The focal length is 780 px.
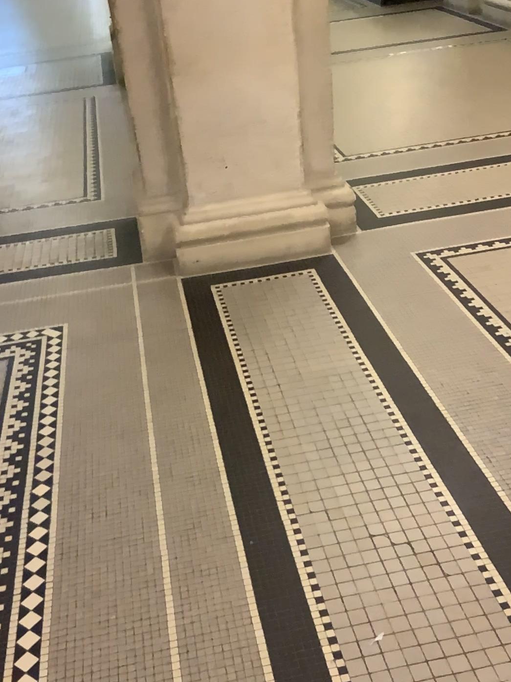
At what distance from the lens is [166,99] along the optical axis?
3.42 metres

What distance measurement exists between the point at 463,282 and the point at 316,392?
3.20 ft

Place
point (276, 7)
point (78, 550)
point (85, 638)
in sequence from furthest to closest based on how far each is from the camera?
point (276, 7) → point (78, 550) → point (85, 638)

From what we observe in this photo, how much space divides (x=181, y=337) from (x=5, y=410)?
2.38 ft

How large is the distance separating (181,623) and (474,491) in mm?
877

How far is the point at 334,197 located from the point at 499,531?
6.72ft

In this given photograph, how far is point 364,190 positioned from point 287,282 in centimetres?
108

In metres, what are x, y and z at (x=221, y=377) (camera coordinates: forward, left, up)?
(2.78, 0.12, -0.13)

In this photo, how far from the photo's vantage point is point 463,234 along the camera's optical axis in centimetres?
367

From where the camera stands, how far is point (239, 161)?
346 centimetres

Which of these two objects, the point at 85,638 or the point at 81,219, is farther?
the point at 81,219

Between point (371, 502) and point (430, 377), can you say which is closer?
point (371, 502)

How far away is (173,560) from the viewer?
2.03 meters

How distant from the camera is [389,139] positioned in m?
4.90

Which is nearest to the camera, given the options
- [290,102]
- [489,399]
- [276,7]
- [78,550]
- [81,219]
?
[78,550]

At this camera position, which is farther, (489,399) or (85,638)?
(489,399)

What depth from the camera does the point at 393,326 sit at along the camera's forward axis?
2984 millimetres

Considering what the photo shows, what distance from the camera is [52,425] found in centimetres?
262

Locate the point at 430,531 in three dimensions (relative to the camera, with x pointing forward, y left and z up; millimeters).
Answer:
(2029, -457, -498)

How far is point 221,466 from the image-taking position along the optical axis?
2.35 m

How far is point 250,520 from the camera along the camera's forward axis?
6.98 feet

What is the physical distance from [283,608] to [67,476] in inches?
33.9

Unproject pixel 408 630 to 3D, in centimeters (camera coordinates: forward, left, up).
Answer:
(176, -35, -66)
